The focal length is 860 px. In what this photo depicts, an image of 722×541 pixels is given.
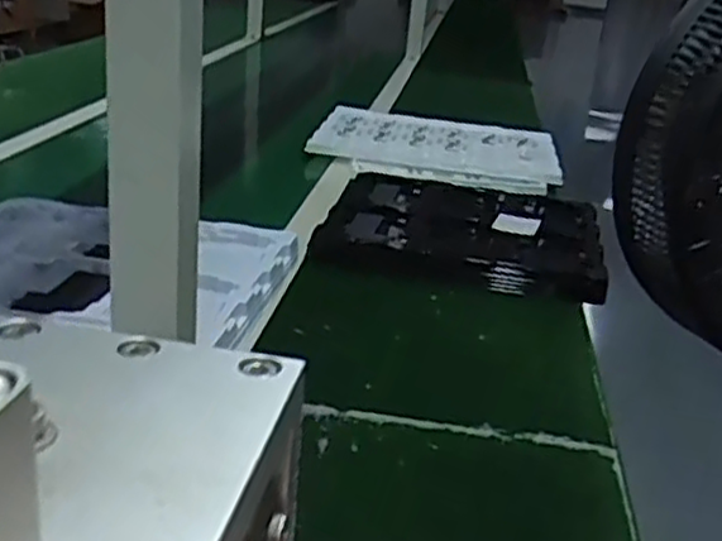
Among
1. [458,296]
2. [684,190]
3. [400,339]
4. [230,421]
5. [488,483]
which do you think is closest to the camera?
[230,421]

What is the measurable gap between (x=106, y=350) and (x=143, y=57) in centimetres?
28.9

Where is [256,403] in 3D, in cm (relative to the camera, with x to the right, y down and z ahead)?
(-2.3, 2.9, 19.1)

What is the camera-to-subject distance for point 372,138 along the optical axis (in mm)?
1375

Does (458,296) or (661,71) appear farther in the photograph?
(458,296)

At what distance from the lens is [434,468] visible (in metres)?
0.596

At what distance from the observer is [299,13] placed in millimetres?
2733

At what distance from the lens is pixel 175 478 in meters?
0.164

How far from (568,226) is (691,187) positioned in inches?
14.28

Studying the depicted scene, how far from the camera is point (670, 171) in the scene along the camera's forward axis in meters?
0.677

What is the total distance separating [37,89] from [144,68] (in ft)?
3.358

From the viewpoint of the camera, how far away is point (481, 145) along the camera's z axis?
4.601 feet

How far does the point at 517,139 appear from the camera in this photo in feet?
4.813

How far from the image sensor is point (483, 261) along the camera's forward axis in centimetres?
90.5

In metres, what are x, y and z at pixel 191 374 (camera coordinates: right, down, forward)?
(-0.039, 0.024, 0.201)

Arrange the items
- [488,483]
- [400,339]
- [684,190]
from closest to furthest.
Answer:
1. [488,483]
2. [684,190]
3. [400,339]

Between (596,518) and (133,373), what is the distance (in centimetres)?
43.9

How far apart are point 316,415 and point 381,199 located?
485 mm

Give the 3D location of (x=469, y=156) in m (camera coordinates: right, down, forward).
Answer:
(0.171, -0.180, 1.348)

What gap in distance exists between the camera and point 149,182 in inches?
19.06

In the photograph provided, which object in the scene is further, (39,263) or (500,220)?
(500,220)

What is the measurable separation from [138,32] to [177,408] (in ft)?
1.034

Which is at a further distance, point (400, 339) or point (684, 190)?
point (400, 339)
